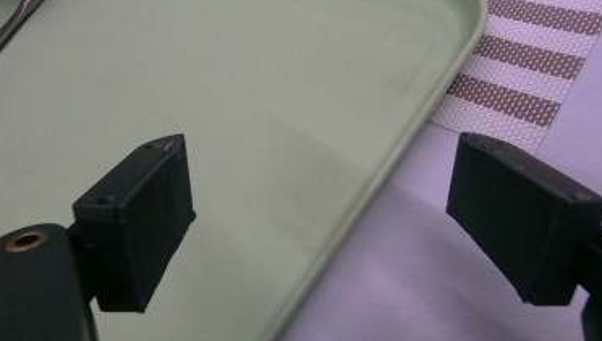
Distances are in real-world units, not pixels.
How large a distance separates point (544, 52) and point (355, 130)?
0.081 meters

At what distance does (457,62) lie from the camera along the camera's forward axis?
134 mm

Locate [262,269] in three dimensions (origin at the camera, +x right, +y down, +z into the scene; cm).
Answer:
(-1.5, 3.8, 13.5)

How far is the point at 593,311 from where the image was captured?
0.068 metres

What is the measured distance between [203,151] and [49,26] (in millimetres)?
199

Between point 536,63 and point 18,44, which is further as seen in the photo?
point 18,44

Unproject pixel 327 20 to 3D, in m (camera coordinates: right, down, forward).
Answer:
(0.013, -0.076, 0.176)

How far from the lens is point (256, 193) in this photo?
14.9 centimetres

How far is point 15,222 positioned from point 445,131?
0.721 ft

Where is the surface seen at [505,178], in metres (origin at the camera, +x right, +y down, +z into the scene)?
(0.047, 0.002, 0.082)

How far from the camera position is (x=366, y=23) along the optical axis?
0.168 m

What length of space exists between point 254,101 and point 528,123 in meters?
0.114

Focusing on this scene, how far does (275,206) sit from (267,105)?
5.0cm

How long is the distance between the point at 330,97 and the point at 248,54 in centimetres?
5.7

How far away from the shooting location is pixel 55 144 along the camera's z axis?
200 mm

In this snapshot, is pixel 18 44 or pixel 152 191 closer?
pixel 152 191

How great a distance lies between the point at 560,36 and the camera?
14.0 cm

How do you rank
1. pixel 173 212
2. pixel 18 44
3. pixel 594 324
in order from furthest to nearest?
pixel 18 44 → pixel 173 212 → pixel 594 324

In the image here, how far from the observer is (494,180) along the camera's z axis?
0.281 ft

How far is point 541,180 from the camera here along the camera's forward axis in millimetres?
74

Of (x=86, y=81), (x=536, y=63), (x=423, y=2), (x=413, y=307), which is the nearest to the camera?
(x=413, y=307)

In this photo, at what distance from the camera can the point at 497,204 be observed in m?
0.085

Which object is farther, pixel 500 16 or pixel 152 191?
pixel 500 16
